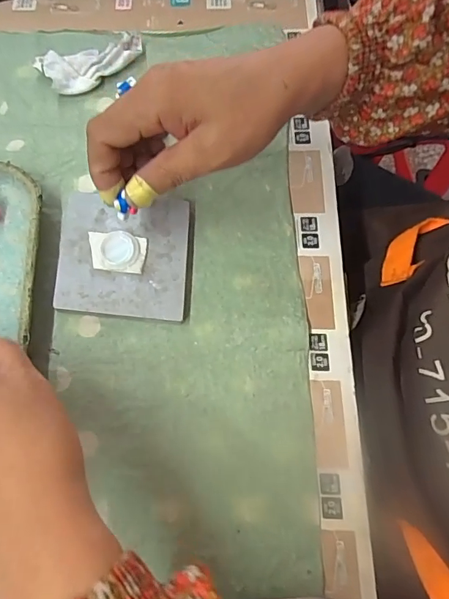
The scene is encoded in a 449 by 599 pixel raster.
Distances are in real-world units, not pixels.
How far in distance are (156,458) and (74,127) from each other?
0.925ft

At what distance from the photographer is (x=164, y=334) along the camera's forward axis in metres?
0.315

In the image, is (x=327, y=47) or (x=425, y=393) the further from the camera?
(x=425, y=393)

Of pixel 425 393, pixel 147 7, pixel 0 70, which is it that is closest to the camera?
pixel 425 393

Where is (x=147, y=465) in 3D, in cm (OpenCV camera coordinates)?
(-5.5, 11.3, 28.4)

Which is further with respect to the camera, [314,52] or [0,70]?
[0,70]

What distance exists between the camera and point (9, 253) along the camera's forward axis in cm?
31.1

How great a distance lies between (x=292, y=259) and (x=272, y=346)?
72mm

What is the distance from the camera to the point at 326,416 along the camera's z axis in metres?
0.311

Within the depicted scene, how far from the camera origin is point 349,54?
0.871ft

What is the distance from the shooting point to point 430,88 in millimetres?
277

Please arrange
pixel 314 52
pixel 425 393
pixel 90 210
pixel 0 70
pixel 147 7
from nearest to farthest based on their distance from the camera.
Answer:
pixel 314 52
pixel 425 393
pixel 90 210
pixel 0 70
pixel 147 7

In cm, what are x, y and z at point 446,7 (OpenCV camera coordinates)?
(12.5, -16.9, 27.9)

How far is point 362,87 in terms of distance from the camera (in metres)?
0.282

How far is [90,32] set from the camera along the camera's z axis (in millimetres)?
395

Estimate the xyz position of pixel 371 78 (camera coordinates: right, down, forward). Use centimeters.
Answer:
(8.4, -13.2, 27.8)

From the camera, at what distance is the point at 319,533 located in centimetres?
28.6

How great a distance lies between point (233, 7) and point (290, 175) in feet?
0.627

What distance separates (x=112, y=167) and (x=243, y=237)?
0.124 m

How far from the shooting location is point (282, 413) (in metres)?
0.307

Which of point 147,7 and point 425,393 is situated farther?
point 147,7

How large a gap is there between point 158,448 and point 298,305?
14.5 cm

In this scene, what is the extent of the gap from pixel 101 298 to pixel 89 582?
0.631 ft
